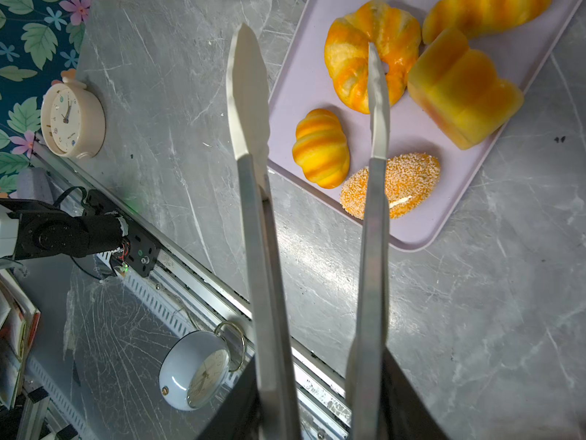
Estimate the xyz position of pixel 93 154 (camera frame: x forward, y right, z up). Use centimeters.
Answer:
(53.1, -38.7, 12.1)

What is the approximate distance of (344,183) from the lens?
29.0 centimetres

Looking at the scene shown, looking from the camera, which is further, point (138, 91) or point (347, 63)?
point (138, 91)

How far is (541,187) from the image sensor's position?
229 mm

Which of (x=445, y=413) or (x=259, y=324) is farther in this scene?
(x=445, y=413)

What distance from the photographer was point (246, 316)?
0.42 metres

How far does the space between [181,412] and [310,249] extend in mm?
386

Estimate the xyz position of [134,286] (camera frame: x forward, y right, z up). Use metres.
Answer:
(0.510, -0.297, -0.118)

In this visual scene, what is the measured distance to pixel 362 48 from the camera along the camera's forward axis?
0.25 meters

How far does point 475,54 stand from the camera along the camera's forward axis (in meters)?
0.19

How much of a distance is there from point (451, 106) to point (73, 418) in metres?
0.92

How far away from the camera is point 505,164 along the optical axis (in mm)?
241

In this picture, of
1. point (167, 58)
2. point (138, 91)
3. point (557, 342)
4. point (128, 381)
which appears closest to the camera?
point (557, 342)

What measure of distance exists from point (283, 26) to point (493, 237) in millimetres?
367

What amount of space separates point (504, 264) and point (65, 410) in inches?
36.13

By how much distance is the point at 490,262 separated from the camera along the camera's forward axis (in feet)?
0.84

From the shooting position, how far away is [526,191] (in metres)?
0.23

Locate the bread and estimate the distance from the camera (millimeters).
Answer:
[348, 83], 268 millimeters
